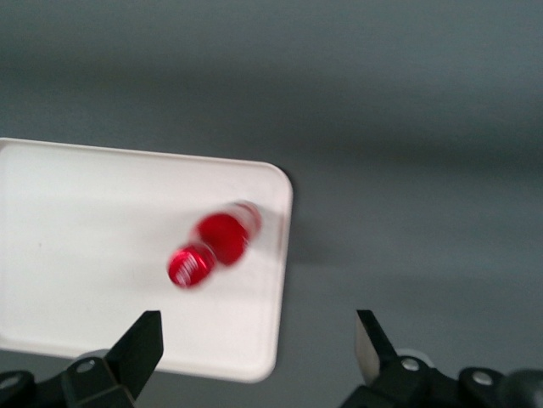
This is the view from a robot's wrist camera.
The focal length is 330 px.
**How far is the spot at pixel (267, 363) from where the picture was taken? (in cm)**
approx. 40.7 centimetres

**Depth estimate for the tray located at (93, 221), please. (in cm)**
approx. 40.3 centimetres

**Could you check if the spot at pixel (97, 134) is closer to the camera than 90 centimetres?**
yes

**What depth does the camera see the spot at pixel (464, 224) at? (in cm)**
approx. 37.8 centimetres

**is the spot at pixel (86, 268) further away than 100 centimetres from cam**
no

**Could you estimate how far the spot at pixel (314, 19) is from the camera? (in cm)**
approx. 36.4 centimetres

